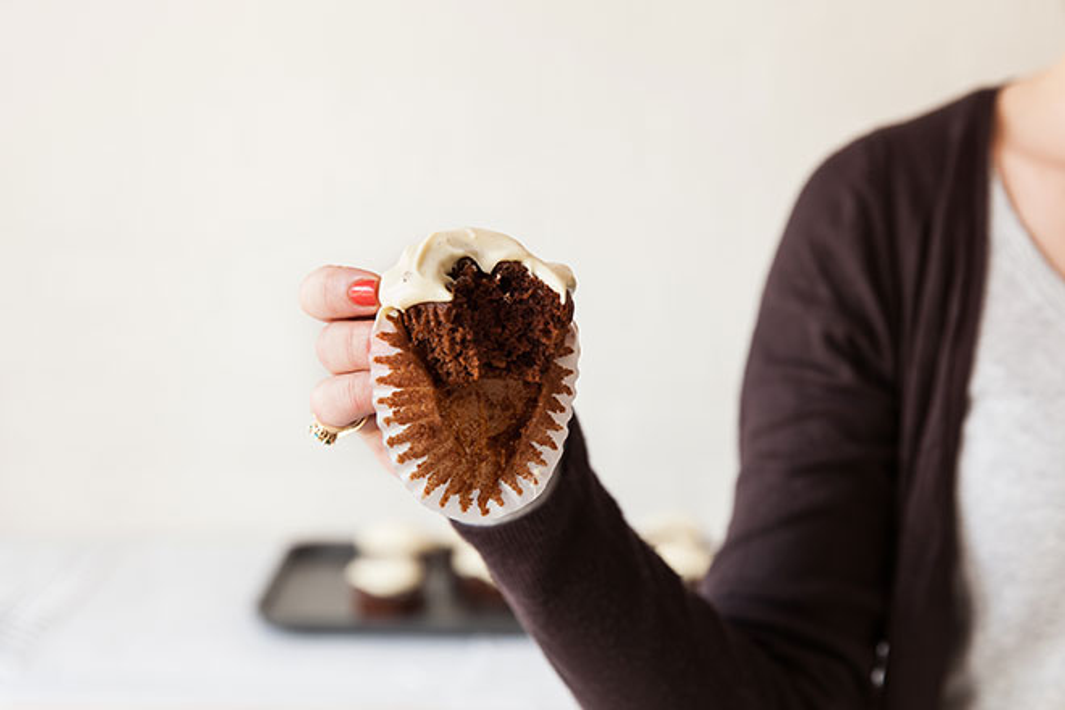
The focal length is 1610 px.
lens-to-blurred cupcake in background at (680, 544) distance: 120.5cm.
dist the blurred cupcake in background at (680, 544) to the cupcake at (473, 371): 72.4cm.
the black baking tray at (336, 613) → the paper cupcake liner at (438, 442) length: 70.0cm.
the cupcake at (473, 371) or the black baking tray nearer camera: The cupcake.
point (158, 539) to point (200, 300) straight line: 21.3cm.
